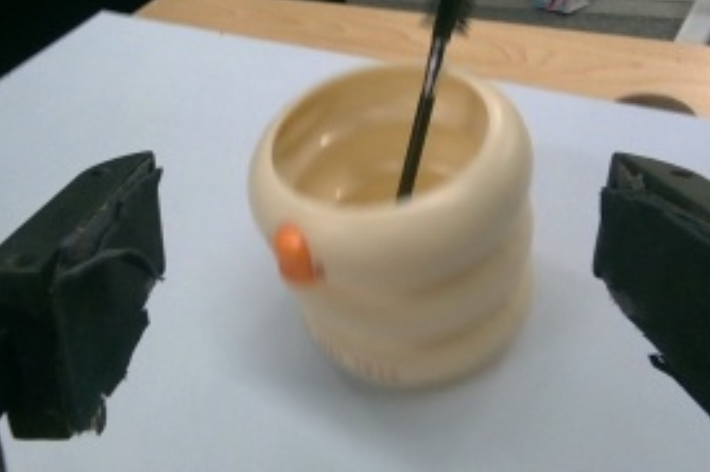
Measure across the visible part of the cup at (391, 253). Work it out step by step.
Actual size ≈ 12.7 cm
Edges: (391, 66), (391, 385)
Size in pixels = 385 - 66 = 319 px
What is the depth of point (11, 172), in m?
0.425
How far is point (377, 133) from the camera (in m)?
0.249
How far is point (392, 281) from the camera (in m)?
0.180
